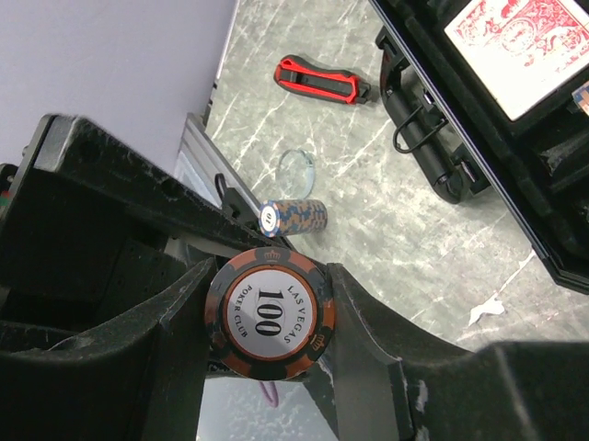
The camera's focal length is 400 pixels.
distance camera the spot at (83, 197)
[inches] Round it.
6 inches

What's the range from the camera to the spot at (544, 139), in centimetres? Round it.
26 centimetres

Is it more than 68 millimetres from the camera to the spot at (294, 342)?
yes

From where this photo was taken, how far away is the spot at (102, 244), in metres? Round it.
0.15 metres

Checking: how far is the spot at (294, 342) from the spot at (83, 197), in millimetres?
93 millimetres

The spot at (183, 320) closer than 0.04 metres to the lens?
no

